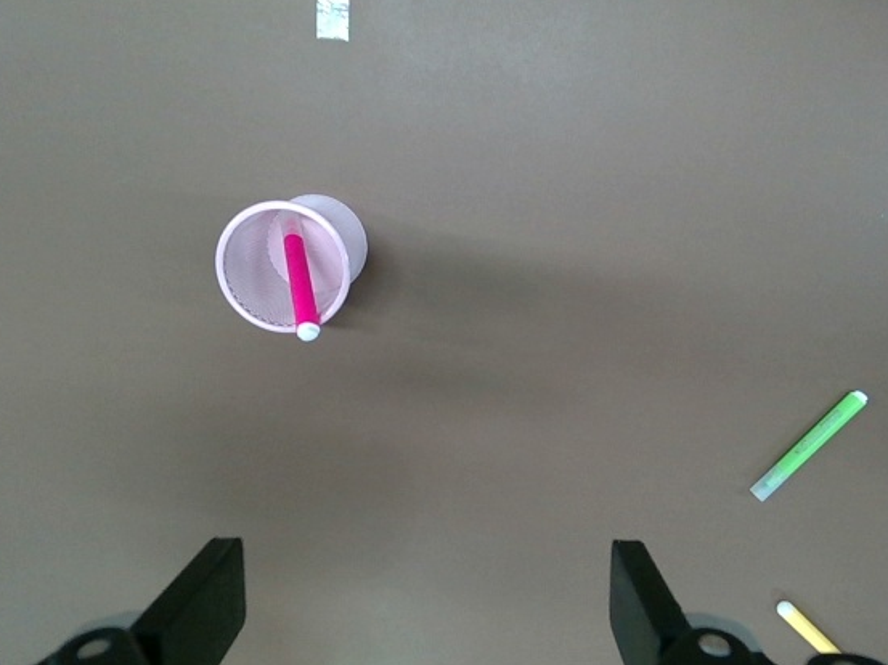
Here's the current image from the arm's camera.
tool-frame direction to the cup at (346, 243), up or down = up
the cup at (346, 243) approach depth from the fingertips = 28.9 centimetres
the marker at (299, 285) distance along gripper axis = 27.6 centimetres
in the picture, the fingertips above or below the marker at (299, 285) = below
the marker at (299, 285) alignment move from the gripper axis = left 10.9 centimetres and up 6.2 centimetres
